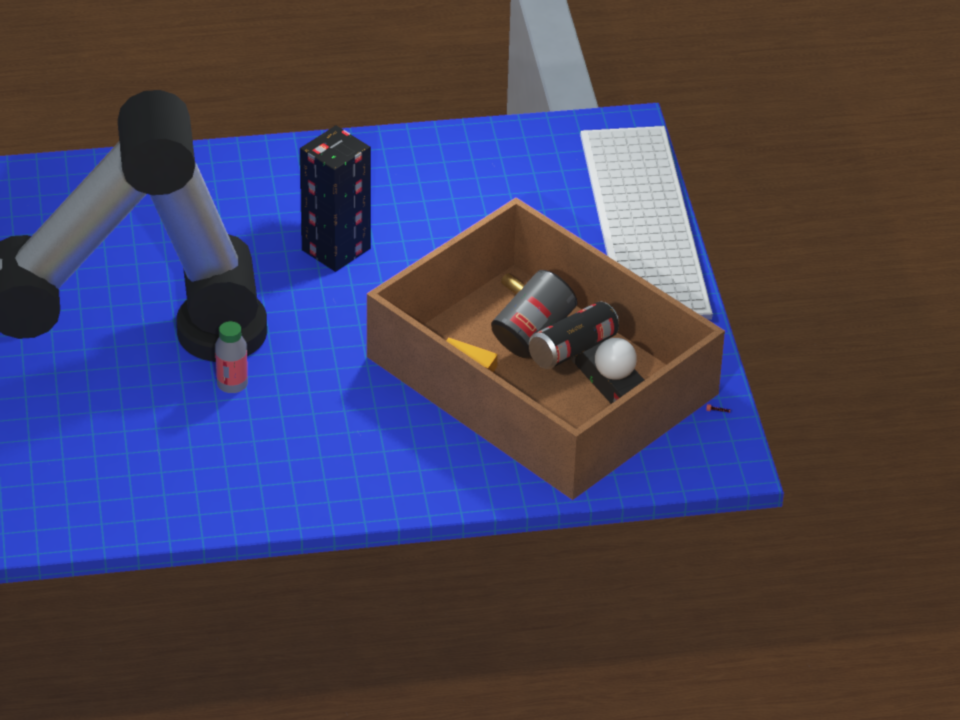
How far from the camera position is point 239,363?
4427 millimetres

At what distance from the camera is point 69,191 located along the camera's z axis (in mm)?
4775

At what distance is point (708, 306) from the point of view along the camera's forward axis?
459.5 centimetres

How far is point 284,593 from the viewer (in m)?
5.440

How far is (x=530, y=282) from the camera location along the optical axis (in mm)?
4490

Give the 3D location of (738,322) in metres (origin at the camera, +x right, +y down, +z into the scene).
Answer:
(0.484, -0.070, 5.974)

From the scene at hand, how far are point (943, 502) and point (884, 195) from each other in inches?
33.34

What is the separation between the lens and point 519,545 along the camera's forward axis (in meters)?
5.535

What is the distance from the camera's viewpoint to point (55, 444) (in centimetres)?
437.7

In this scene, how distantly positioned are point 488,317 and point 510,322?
0.136 metres

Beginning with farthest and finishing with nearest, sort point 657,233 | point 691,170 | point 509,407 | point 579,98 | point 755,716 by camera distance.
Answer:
1. point 691,170
2. point 579,98
3. point 755,716
4. point 657,233
5. point 509,407

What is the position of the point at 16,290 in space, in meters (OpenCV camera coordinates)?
(-0.627, -0.094, 4.320)

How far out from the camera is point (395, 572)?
548.2 centimetres

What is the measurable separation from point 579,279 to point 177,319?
0.576 m

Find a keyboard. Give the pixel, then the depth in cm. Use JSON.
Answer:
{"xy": [645, 211], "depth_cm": 474.3}

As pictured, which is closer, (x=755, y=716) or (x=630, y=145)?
(x=630, y=145)

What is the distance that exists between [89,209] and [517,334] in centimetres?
61.9

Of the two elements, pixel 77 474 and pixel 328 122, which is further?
pixel 328 122
